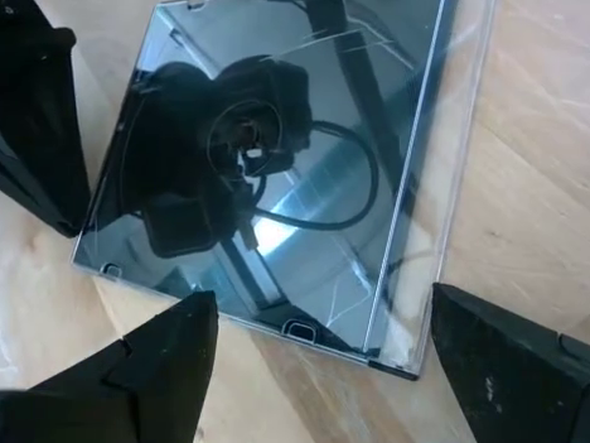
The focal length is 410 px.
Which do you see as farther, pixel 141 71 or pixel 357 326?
pixel 141 71

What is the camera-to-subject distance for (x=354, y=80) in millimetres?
139

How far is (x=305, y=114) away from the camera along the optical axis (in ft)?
0.473

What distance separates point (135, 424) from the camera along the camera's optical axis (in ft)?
0.197

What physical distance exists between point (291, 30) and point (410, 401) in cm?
13.1

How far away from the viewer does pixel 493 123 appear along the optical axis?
0.113 m

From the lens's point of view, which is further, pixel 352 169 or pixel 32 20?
pixel 32 20

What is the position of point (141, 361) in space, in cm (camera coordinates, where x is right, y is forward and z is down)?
(-2.5, 6.5, 2.3)

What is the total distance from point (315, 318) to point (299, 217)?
0.034 meters

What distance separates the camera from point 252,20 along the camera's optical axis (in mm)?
161

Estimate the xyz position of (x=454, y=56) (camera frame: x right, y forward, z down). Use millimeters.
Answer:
(48, 124, -49)

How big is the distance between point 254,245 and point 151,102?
81mm

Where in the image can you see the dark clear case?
(277, 172)

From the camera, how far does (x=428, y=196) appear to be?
118mm

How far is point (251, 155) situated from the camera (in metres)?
0.151

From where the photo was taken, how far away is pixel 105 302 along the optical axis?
176 millimetres

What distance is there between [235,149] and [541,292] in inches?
4.25

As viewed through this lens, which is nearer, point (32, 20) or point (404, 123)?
point (404, 123)
